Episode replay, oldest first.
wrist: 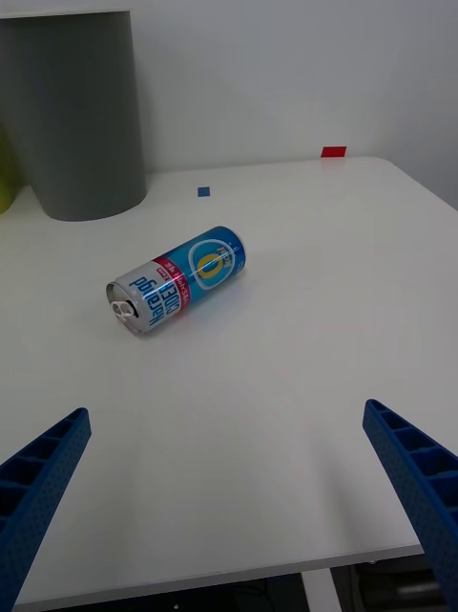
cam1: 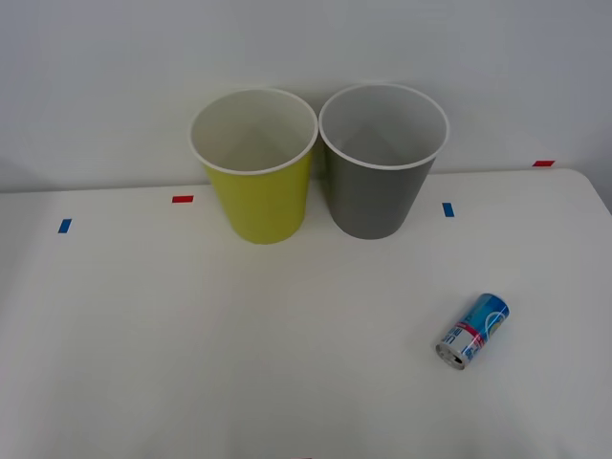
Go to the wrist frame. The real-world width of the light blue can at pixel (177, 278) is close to 5 centimetres.
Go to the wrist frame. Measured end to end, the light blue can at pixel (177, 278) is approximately 14 centimetres.
